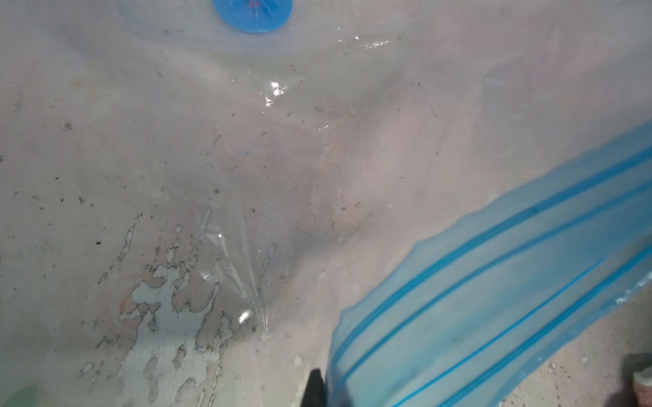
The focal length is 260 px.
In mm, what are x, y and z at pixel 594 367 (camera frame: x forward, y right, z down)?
(197, 208, 119)

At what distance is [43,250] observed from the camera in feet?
0.475

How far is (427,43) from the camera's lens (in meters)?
0.219

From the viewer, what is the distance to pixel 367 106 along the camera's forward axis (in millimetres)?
198

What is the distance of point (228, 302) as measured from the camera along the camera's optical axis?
0.157 meters

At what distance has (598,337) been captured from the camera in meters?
0.203

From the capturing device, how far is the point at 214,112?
0.579 ft

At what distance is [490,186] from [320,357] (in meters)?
0.172

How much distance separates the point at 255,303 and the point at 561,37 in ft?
1.095

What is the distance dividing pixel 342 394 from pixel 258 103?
166 millimetres

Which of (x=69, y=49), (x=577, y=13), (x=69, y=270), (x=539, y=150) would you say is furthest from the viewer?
(x=577, y=13)

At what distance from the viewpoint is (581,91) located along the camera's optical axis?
0.242m

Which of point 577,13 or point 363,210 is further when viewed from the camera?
point 577,13

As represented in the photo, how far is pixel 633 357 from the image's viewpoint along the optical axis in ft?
0.675

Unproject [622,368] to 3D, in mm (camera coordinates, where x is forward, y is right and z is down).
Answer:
(202, 235, 122)

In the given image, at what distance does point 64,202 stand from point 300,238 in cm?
13.6

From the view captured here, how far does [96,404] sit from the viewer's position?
136mm

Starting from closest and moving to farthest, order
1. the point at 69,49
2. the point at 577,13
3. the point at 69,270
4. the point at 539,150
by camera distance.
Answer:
the point at 69,270, the point at 69,49, the point at 539,150, the point at 577,13

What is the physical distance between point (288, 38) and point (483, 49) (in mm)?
161

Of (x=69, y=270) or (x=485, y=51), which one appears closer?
(x=69, y=270)

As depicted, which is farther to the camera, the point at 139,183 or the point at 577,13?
the point at 577,13

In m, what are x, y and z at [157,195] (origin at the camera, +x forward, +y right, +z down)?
(0.161, -0.102, -0.004)

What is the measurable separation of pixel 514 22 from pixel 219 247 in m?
0.297
